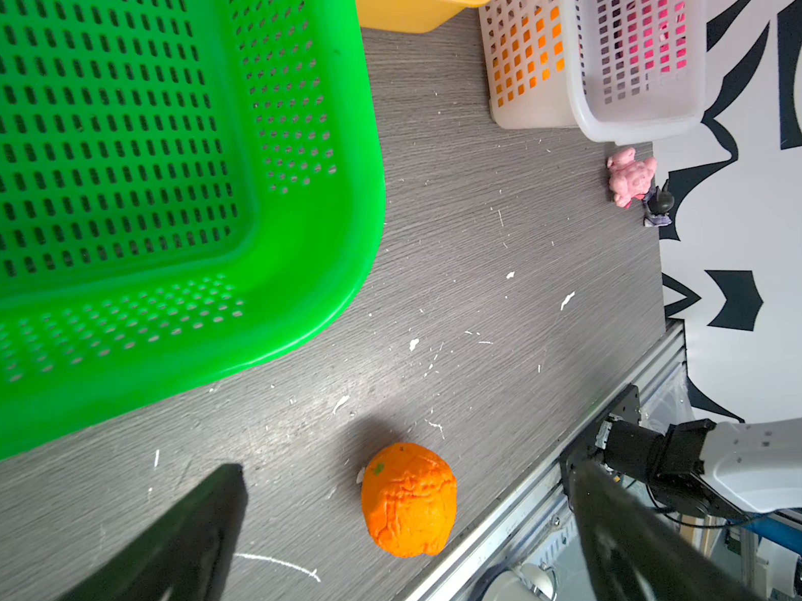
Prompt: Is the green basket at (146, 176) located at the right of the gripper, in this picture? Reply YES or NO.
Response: NO

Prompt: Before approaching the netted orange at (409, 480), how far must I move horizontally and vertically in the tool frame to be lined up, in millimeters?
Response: Go 7 mm to the right and 121 mm down.

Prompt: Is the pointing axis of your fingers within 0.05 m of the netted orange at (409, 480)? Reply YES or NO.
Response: NO

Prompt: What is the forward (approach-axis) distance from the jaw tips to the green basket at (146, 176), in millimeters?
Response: The green basket at (146, 176) is 126 mm ahead.

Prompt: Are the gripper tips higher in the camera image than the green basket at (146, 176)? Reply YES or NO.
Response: NO.

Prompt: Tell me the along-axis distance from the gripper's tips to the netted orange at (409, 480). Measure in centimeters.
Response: It's 8.9 cm.

